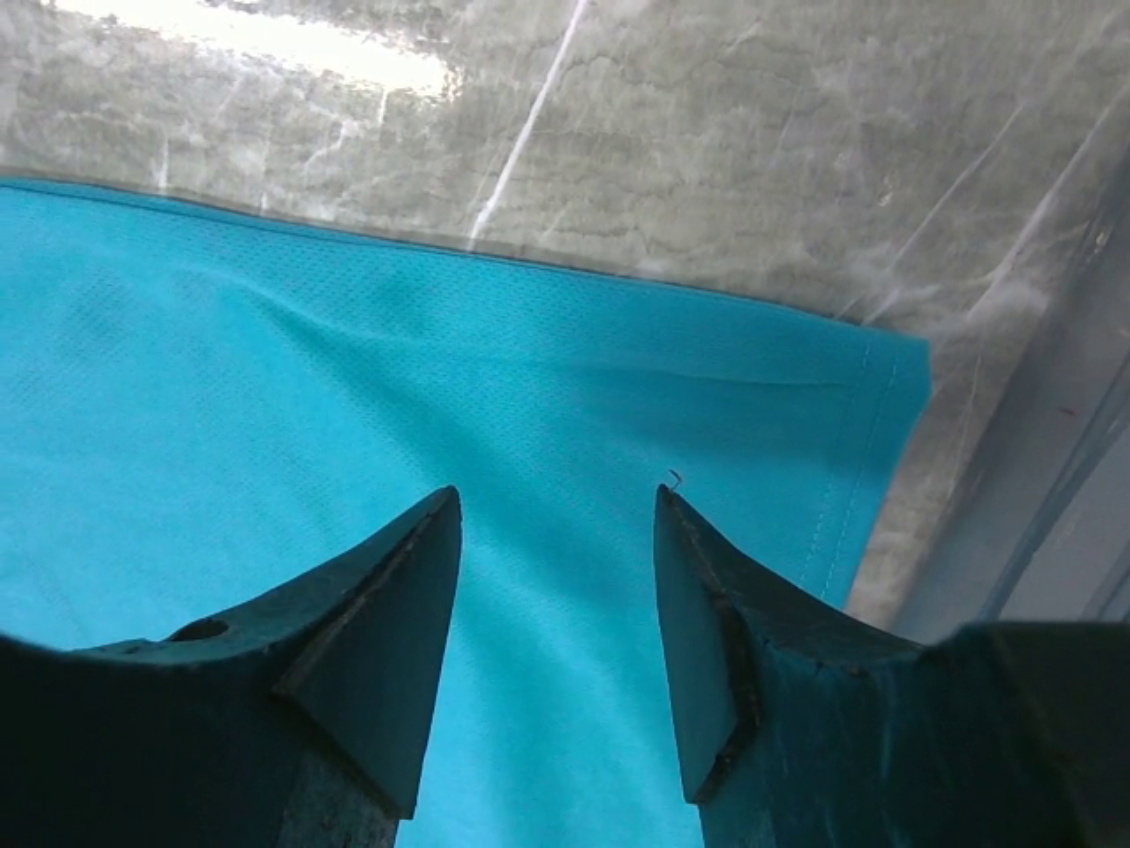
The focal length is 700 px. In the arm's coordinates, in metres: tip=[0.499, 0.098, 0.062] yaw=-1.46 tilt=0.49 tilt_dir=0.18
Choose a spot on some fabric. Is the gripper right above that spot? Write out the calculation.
Fabric: at (233, 389)
Where the gripper would land: (567, 428)
Gap right in the image ≈ -0.090 m
Gap up in the image ≈ 0.010 m
Image right, in the arm's axes = (cos(yaw), sin(yaw)) = (cos(-1.46), sin(-1.46)) = (0.111, -0.994)
Image up, in the arm's axes = (-sin(yaw), cos(yaw)) = (0.994, 0.111)
Move = gap right × image right + gap up × image up = -0.090 × (0.111, -0.994) + 0.010 × (0.994, 0.111) = (0.000, 0.091) m
New position = tip + move = (0.499, 0.098) + (0.000, 0.091) = (0.499, 0.189) m
Length of the move = √(0.000² + 0.091²) = 0.091 m
Lined up (within 0.02 m)? 0.091 ≥ 0.02, so no
